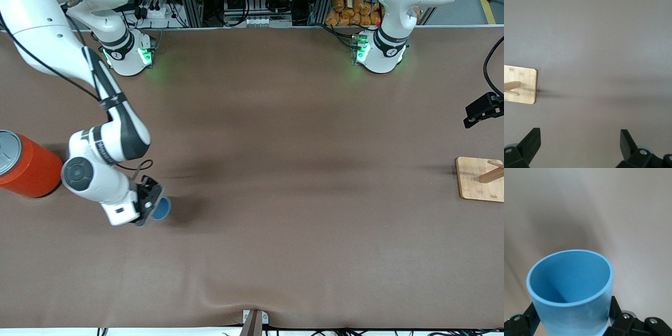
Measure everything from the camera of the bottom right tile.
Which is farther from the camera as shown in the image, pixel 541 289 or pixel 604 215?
pixel 604 215

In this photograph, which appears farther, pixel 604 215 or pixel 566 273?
pixel 604 215

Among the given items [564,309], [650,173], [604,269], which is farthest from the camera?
[650,173]

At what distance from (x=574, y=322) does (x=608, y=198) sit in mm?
214

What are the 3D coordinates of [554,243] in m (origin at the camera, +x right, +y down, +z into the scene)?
(-0.065, -0.016, 0.258)

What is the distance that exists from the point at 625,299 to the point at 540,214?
22.9 cm

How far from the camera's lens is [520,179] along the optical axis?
0.837ft

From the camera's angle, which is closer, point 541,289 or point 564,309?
point 564,309

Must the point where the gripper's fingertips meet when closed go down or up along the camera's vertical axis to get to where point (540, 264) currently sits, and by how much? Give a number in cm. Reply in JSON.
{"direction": "up", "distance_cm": 4.7}

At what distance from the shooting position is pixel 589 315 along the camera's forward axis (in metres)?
0.104

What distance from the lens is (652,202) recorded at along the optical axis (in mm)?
243

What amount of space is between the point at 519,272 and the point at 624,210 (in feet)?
0.772

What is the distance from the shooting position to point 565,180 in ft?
0.821

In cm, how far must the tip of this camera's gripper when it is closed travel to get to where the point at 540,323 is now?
15.7

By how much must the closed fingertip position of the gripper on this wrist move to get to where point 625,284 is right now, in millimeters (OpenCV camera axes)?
(85, 1, 91)

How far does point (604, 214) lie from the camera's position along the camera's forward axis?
0.249 metres

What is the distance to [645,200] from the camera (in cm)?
24.3

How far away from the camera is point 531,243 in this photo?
261 mm

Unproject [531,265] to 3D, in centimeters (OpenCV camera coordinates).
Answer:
(-11.1, 2.7, 26.3)

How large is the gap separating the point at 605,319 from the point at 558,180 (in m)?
0.245

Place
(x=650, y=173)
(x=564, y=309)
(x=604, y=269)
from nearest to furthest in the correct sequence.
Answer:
(x=564, y=309)
(x=604, y=269)
(x=650, y=173)

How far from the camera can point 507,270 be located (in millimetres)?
268

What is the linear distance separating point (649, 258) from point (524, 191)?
268 mm

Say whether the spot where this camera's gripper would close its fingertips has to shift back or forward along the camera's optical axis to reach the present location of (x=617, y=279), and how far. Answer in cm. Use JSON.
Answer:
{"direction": "forward", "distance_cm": 9.1}

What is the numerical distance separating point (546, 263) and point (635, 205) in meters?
0.190

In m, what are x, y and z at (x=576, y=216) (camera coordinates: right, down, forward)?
(-0.022, -0.066, 0.253)

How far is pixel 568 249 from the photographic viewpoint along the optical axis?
10.11 inches
